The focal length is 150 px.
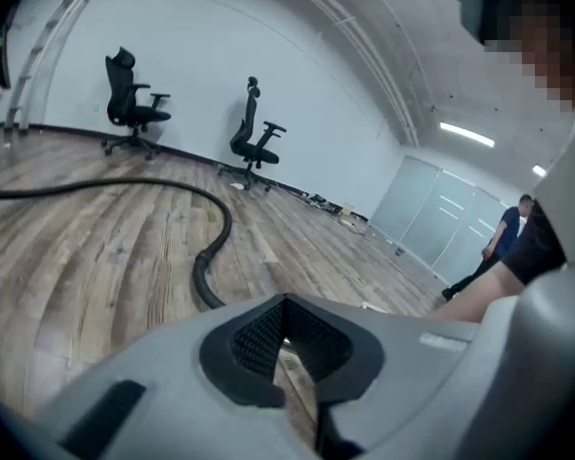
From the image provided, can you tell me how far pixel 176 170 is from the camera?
1.125m

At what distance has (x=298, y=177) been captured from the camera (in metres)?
2.646

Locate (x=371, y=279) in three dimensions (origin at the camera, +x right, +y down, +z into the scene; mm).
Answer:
(627, 373, 1044)

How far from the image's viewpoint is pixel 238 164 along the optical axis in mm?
2039

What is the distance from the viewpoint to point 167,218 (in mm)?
582

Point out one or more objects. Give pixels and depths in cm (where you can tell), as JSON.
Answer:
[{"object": "person", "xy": [506, 245]}, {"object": "hose", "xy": [217, 244], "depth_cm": 58.4}]

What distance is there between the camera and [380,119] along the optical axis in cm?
277.0

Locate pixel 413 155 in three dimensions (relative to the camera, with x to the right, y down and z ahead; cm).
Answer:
(373.2, -213.1, 345.6)

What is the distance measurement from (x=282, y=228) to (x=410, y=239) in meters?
4.157

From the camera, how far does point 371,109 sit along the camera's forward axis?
2.510m

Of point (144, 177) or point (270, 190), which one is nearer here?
point (144, 177)

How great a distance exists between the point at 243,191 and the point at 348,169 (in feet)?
8.617

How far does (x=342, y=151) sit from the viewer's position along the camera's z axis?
277.1cm

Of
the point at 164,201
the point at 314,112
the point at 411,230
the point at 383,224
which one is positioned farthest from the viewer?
the point at 383,224

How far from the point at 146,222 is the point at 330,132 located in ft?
9.591

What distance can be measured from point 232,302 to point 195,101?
2179 mm

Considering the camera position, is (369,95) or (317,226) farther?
(369,95)

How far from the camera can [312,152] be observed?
247.4 centimetres
